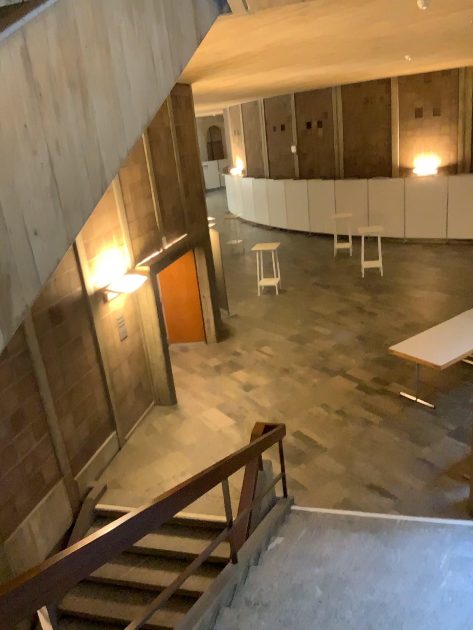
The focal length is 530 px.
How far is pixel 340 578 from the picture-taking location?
371 centimetres

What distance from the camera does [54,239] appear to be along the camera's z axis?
2068 mm

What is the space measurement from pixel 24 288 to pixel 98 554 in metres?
1.01

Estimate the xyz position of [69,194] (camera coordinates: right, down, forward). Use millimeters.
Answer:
(-680, -465, 2150)

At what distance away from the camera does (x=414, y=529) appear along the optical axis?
4375mm

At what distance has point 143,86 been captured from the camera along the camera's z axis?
9.24 ft

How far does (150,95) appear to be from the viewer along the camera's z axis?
289 centimetres

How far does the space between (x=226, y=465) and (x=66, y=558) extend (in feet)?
4.95

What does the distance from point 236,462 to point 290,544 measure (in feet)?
4.62

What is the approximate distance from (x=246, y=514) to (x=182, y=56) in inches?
132

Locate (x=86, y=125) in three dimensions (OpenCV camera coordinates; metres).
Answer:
(-0.65, -0.80, 2.31)

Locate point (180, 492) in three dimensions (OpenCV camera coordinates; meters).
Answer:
(-0.28, 0.94, 2.68)

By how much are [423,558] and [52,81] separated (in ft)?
13.1

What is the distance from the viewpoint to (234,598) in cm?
335

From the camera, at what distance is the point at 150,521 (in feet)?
7.73

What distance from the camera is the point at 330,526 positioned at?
4.54m

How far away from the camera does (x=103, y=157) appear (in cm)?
244
